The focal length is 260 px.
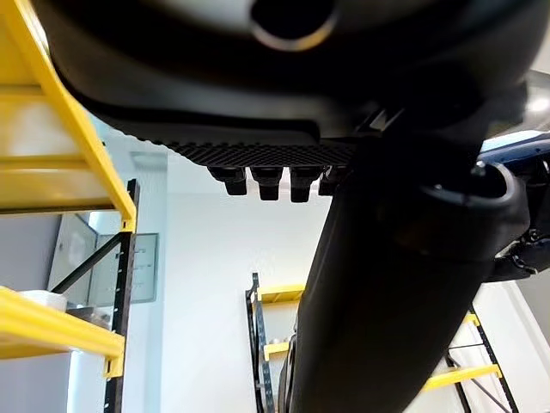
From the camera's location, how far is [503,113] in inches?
2.06

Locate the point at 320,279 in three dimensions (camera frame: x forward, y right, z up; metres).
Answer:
(0.068, 0.009, -0.016)

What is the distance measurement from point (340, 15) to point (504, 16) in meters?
0.025

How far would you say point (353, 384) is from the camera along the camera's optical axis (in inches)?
2.71

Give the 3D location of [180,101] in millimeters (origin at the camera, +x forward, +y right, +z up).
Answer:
(54, -22, 24)

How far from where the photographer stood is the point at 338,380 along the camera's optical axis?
0.069 metres

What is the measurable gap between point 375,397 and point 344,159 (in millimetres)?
66

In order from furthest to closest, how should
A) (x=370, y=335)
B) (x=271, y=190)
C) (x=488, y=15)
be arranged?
(x=271, y=190) > (x=370, y=335) > (x=488, y=15)

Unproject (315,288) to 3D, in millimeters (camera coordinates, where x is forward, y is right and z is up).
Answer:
(70, 8, -19)

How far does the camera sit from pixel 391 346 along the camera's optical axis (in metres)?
0.062

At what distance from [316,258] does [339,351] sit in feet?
0.077

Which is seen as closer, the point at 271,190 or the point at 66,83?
the point at 66,83

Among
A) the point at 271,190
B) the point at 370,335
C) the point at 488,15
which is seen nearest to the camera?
the point at 488,15

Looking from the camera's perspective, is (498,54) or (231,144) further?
(231,144)

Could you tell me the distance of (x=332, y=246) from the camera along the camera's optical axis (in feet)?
0.211

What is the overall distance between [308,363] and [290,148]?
0.060 metres

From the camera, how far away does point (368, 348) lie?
0.205 feet

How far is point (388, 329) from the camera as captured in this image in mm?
60

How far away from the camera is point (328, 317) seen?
0.064 m

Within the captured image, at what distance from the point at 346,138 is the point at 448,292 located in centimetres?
4.1

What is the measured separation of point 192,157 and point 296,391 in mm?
78

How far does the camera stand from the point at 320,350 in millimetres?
67
